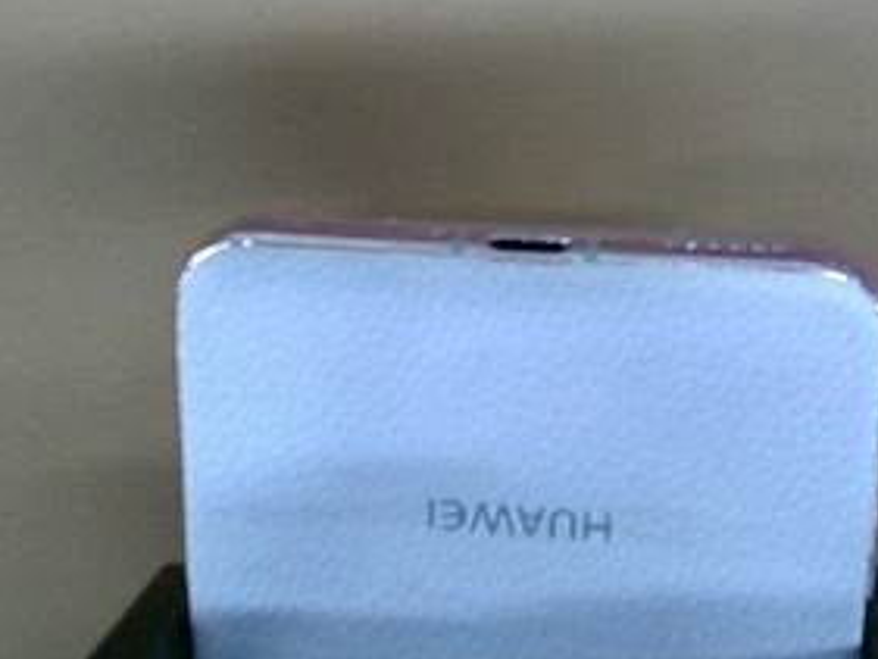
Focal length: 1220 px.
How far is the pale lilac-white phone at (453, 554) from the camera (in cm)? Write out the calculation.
Actual size ≈ 7.5 cm
Endpoints: (189, 554), (873, 554)
Apparent size = 873 − 189 = 684 px
Depth = focal length × actual size ÷ apparent size = 1220 × 7.5 ÷ 684 = 13.4 cm
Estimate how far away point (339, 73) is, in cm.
18.9
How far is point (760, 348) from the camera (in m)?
0.125
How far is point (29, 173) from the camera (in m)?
0.190
